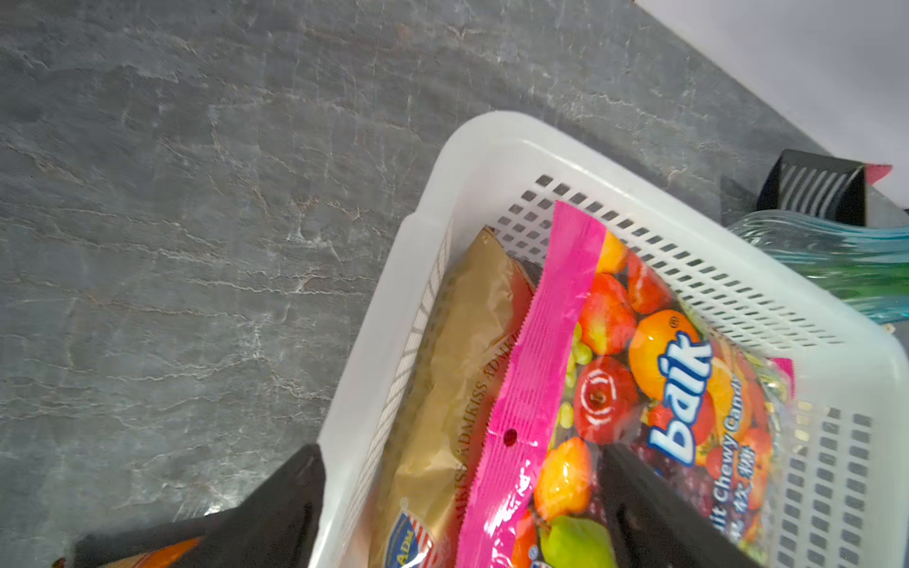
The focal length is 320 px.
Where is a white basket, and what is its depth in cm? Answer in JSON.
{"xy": [492, 143], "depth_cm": 13.9}
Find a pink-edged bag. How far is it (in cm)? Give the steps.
Location: (541, 368)
Endpoints: (502, 383), (561, 399)
Apparent size = √((561 - 502)² + (399 - 383)²) = 61 px
Actual size ≈ 3.1 cm
Distance = focal length × actual size / apparent size = 320 × 3.1 / 61 = 16.3 cm
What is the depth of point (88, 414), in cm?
17.4
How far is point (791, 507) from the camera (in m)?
0.234
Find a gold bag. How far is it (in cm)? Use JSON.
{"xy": [457, 353], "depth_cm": 18.1}
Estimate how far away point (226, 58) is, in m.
0.206
